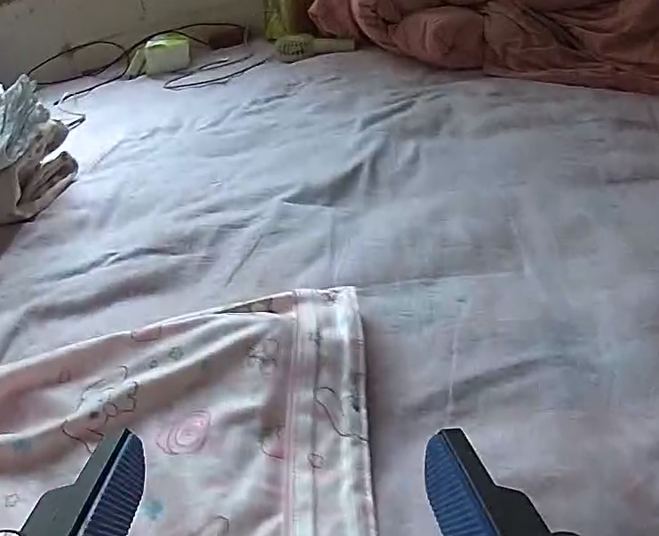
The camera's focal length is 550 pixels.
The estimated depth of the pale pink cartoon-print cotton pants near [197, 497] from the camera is 21.3 cm.
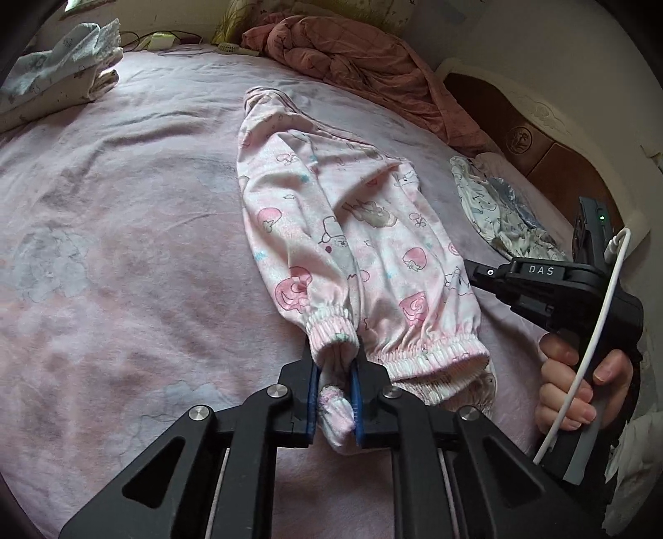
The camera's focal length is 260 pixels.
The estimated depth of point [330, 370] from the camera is 10.0 cm.
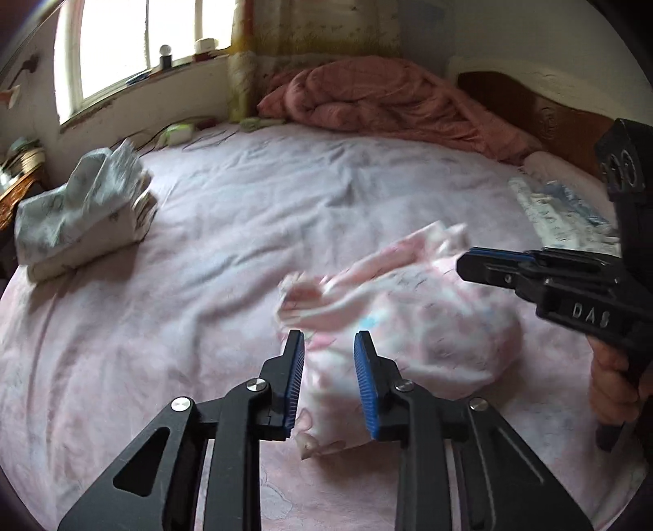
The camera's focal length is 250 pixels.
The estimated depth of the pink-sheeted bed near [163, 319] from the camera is 20.8 cm.
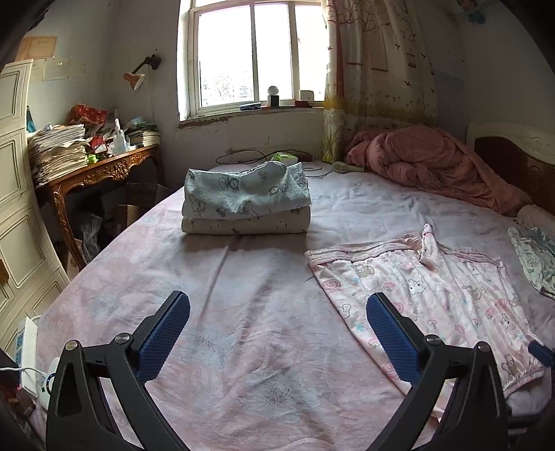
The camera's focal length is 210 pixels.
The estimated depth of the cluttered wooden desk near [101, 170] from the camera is 73.0 cm.
